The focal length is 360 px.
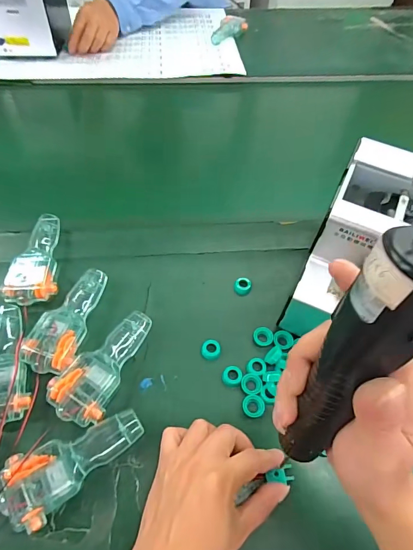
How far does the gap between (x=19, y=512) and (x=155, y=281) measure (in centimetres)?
25.9

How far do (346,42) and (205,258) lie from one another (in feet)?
2.965

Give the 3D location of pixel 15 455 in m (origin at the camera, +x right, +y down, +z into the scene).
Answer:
(-0.169, 0.159, 0.319)

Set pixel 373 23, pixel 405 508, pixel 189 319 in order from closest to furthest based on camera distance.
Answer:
pixel 405 508
pixel 189 319
pixel 373 23

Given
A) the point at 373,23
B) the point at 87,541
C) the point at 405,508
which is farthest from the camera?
the point at 373,23

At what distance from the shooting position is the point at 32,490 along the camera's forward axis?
1.007 feet

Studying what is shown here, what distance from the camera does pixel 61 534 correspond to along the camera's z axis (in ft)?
1.007

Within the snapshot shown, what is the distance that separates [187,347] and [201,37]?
0.797 metres

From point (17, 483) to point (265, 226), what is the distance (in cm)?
40.5

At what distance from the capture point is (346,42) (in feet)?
3.294

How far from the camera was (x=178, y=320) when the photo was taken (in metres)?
0.429

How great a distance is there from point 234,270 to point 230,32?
67.0 centimetres

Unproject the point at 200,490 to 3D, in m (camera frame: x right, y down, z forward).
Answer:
(-0.005, 0.164, 0.275)

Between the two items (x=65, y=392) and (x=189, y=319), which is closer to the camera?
(x=65, y=392)

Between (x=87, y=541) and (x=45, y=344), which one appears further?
(x=45, y=344)

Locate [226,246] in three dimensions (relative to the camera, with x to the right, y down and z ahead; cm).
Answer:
(2.7, -3.9, 49.2)

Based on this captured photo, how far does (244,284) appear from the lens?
0.450 metres

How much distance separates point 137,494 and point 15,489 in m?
0.102

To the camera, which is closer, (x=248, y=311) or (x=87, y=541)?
(x=87, y=541)

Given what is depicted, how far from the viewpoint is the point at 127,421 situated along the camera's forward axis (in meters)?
0.345

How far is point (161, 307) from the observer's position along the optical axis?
0.436 m

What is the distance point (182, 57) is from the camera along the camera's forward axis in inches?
31.13

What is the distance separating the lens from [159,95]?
1166 mm
